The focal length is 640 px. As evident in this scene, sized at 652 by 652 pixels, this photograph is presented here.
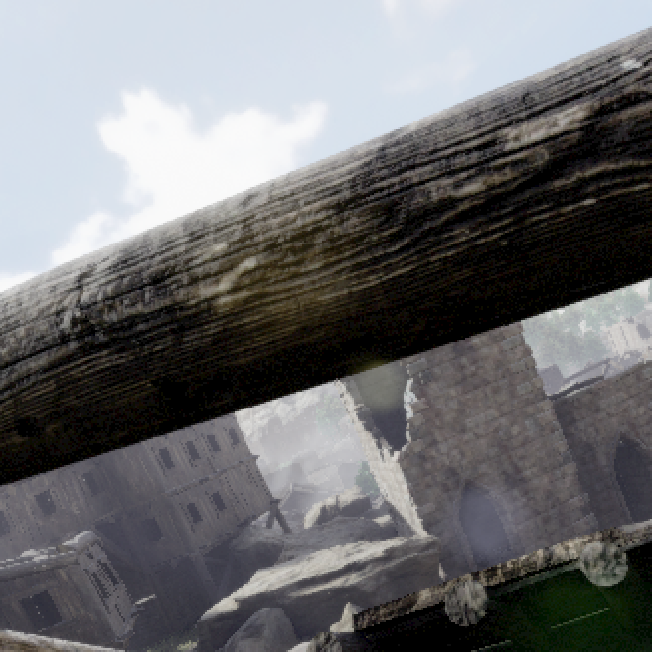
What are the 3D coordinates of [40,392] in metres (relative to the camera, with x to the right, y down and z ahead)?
(-0.63, 0.17, 1.56)

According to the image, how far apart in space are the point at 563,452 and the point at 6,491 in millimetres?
22304

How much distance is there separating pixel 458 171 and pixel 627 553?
3.33 m

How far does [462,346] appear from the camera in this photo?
21.9 meters

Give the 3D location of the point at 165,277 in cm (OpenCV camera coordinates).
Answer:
(-32, -9, 144)

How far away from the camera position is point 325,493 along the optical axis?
74.2 metres

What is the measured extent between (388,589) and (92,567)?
879cm

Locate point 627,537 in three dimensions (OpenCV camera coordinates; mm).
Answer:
(1843, 1282, 3521)

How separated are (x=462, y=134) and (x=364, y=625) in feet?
11.6

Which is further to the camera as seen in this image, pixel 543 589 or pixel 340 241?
pixel 543 589

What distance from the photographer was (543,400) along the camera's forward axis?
2183cm

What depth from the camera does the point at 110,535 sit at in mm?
28386

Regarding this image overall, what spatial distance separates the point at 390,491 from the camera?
2427cm

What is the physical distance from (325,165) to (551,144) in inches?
18.0

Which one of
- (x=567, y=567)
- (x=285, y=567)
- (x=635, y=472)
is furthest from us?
(x=635, y=472)

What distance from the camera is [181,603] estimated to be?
2838cm

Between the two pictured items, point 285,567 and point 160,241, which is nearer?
point 160,241

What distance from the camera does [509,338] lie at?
2207 centimetres

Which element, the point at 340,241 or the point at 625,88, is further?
the point at 340,241

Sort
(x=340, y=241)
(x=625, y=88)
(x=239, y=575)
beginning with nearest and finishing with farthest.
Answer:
1. (x=625, y=88)
2. (x=340, y=241)
3. (x=239, y=575)

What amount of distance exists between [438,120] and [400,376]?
1031 inches

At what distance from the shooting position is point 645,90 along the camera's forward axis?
1.09m

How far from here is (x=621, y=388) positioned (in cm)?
2342
